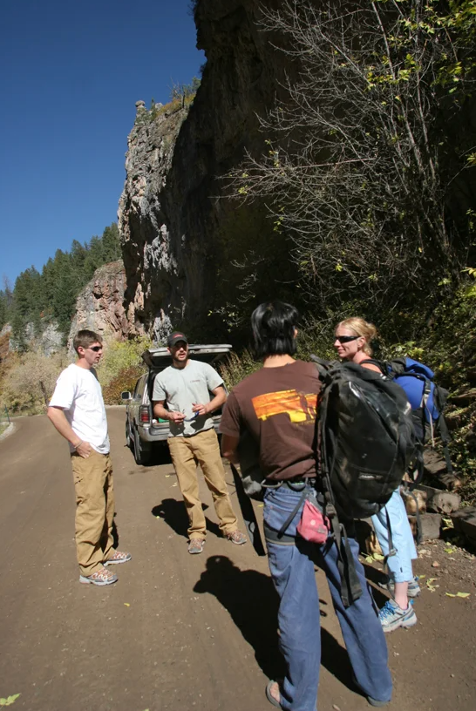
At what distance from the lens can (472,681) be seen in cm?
235

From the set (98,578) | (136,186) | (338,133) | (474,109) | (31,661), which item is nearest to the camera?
(31,661)

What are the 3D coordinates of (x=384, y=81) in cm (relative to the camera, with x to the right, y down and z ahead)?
(211, -396, 634)

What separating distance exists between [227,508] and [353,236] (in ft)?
17.9

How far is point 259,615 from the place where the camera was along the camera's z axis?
124 inches

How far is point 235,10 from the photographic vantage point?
1310cm

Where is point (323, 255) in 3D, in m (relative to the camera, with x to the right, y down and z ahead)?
(1.65, -1.92, 8.42)

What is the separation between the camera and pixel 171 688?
252 cm

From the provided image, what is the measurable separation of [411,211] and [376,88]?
6.16ft

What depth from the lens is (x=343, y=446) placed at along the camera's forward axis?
2.00 m

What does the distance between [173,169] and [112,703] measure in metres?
22.5

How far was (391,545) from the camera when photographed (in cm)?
272

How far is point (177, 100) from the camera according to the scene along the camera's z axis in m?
26.9

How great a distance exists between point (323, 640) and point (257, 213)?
11.1 meters

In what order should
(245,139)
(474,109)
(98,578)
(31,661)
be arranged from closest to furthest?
(31,661) → (98,578) → (474,109) → (245,139)

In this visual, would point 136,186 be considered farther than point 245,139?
Yes

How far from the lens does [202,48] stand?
52.3ft

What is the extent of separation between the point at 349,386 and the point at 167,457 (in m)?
7.56

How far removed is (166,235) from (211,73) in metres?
9.97

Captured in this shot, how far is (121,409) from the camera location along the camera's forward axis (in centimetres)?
2325

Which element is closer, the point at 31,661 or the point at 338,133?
the point at 31,661

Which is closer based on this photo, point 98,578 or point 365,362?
point 365,362

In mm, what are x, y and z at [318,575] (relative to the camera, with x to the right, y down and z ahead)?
(667, 1821, 3625)
